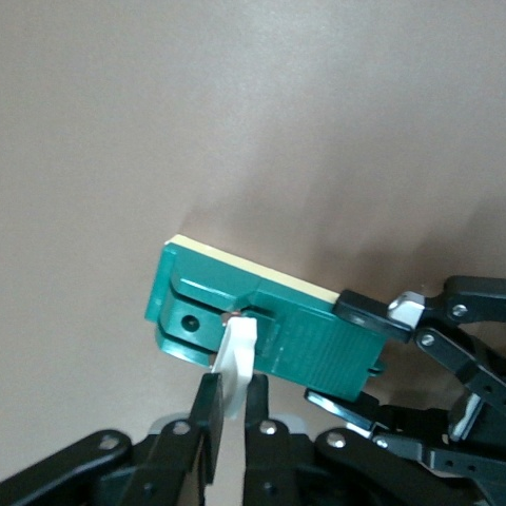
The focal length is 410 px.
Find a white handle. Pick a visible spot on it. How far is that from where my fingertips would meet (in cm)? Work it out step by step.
Where the fingertips would meet: at (234, 403), depth ≈ 16.4 cm
White handle: at (234, 354), depth ≈ 16.2 cm
Forward = object depth − fingertip depth = 16.2 − 16.4 = -0.2 cm
Right of the fingertips ≈ 0.0 cm
Down from the fingertips ≈ -2.0 cm
Straight-line distance = √(forward² + right² + down²) = √((-0.2)² + 0.0² + (-2.0)²) = 2.0 cm
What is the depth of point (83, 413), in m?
0.266
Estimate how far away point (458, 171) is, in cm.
19.3
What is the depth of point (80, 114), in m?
0.212
